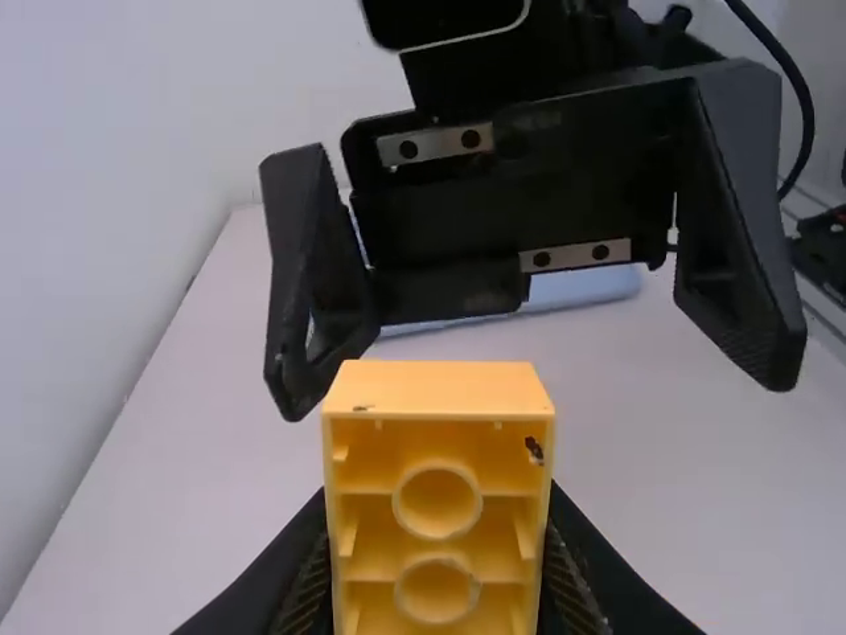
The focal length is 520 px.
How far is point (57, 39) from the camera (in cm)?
55.2
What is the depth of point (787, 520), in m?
0.336
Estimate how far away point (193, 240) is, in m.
0.781
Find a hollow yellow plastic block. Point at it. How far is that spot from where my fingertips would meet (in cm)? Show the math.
Where the fingertips would meet: pixel (436, 509), depth ≈ 9.5 cm
Hollow yellow plastic block: pixel (439, 446), depth ≈ 7.0 cm
Ahead = object depth - fingertip depth = 7.0 - 9.5 = -2.5 cm
Right of the fingertips ≈ 0.0 cm
Down from the fingertips ≈ -1.8 cm
Total distance = sqrt(ahead^2 + right^2 + down^2) = sqrt((-2.5)^2 + 0.0^2 + (-1.8)^2) = 3.1 cm
